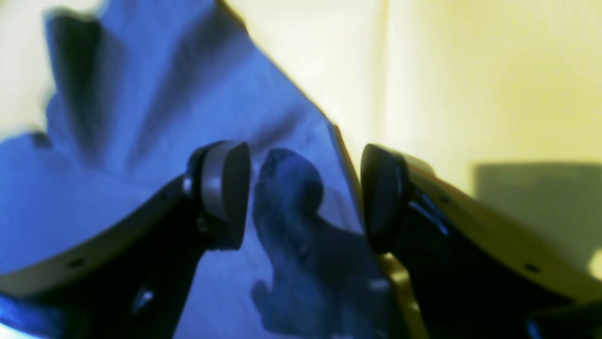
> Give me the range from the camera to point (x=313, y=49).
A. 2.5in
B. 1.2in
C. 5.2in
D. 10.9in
C.
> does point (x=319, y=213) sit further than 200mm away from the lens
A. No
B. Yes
A.
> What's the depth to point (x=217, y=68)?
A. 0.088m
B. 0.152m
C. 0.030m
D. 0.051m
B.
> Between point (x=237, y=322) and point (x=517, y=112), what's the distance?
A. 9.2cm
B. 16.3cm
B.
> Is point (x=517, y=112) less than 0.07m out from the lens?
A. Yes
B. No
B.
